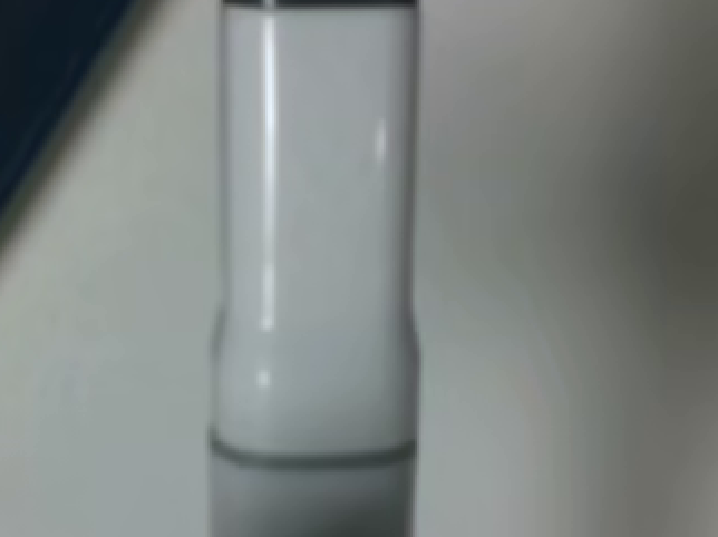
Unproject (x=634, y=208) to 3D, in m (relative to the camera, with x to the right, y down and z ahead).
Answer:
(0.047, -0.010, 0.239)

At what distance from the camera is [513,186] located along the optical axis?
0.24 metres

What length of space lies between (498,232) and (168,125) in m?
0.06

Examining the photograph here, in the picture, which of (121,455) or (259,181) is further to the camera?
(121,455)

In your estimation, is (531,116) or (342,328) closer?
(342,328)

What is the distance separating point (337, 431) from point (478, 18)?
143mm

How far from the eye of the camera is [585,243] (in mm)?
241

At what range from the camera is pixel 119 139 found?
23.7 centimetres

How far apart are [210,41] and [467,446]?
0.284 ft

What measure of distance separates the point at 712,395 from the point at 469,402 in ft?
0.14

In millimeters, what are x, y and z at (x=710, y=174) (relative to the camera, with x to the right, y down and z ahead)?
(59, -15, 237)

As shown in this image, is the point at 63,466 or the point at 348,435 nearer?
the point at 348,435

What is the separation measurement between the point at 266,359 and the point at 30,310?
0.16 metres

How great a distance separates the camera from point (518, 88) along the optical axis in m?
0.23

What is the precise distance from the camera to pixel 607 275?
242mm

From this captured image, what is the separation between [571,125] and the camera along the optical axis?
235 mm

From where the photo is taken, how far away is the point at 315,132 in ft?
0.32

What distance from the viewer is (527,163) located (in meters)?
0.24

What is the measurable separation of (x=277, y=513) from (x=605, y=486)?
16.1 cm

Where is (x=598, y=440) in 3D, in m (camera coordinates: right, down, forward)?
(0.043, 0.031, 0.250)

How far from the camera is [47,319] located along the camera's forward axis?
0.807ft
